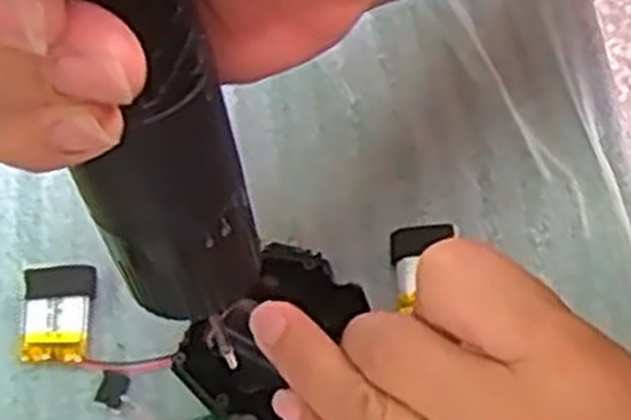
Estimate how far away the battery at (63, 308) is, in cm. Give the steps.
Endpoints: (59, 265), (59, 364)
Real size ≈ 3.1 cm
Size in pixels = 364 - 265 = 99 px
Focal length ≈ 1000 px
Depth = focal length * real size / size in pixels = 1000 * 3.1 / 99 = 31.3 cm
